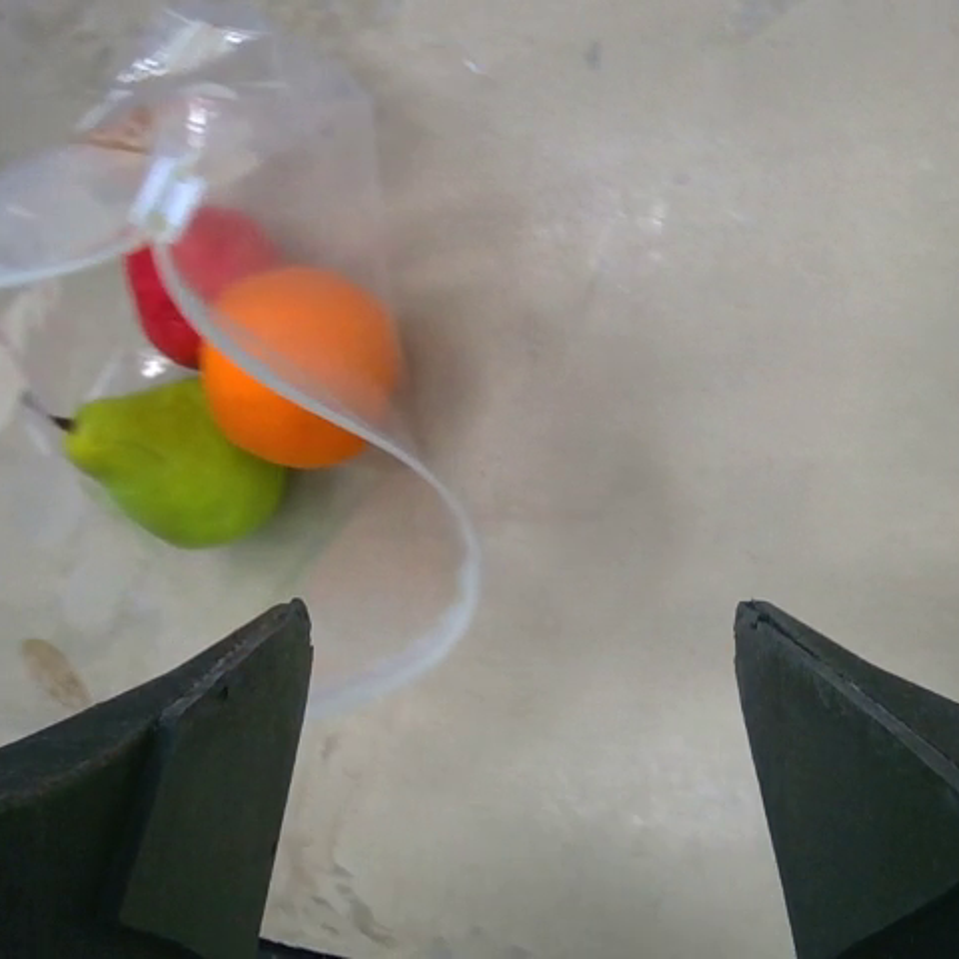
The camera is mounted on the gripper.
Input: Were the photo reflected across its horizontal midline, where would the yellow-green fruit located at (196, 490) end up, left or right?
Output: left
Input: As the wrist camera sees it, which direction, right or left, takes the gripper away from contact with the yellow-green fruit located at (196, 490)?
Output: right
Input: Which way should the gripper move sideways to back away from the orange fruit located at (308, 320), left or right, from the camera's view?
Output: right
